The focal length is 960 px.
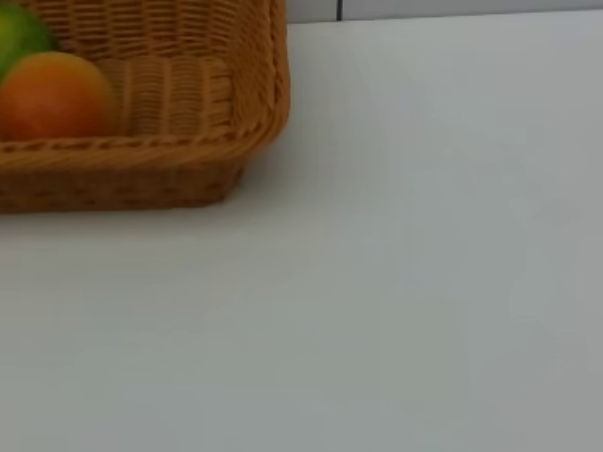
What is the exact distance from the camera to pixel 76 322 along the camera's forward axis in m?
0.487

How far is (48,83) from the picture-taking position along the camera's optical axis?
514 millimetres

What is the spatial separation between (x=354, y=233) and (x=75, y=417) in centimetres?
18.4

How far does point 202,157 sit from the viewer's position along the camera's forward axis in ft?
1.603

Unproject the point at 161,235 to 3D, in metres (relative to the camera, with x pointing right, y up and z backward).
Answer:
(-0.078, -0.005, -0.533)

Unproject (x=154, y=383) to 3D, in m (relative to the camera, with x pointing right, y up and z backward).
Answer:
(-0.071, -0.076, -0.460)

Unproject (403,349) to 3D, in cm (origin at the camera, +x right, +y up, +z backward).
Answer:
(5.0, -6.1, -47.8)

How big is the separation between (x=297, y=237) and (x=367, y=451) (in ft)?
0.459

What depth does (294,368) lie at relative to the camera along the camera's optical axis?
46.8cm

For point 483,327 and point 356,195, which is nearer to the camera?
point 483,327

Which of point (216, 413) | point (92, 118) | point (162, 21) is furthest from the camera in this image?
point (162, 21)

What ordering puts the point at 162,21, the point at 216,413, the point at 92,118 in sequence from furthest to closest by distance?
the point at 162,21 → the point at 92,118 → the point at 216,413

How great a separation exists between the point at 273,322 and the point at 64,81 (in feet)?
0.565

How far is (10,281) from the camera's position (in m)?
0.507

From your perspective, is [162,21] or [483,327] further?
[162,21]

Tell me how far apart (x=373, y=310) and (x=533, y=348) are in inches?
3.12

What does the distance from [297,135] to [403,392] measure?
0.198m

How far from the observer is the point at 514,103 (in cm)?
61.8

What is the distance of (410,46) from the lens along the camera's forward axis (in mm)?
661

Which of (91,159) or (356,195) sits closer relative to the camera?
(91,159)

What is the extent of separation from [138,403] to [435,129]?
0.259m

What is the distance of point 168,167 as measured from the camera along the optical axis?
0.491 m

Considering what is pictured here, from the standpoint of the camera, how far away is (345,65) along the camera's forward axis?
646 millimetres
